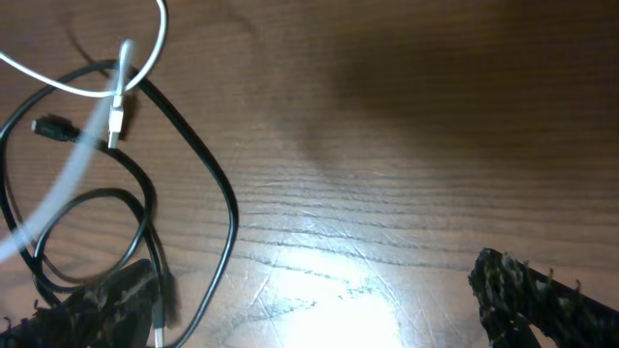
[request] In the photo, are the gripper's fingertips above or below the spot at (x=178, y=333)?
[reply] Above
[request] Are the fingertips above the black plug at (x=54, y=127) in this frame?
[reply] No
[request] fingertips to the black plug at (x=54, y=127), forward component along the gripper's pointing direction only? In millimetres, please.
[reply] 124 mm
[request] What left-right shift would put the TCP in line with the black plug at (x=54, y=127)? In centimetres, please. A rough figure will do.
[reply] Left: 17 cm
